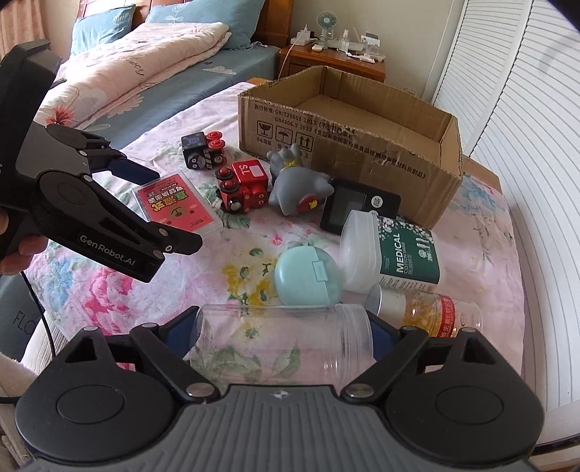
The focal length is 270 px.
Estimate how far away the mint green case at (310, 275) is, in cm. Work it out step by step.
Actual size: about 5.1 cm
Opposite edges: (274, 276), (341, 275)
Size in the image = sqrt((341 - 274)^2 + (276 - 275)^2) = 67 px
Distance = focal length * actual size / size in the image = 270 * 5.1 / 67 = 20.6 cm
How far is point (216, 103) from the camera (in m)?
0.41
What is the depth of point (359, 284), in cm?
19.4
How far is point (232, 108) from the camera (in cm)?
40.5
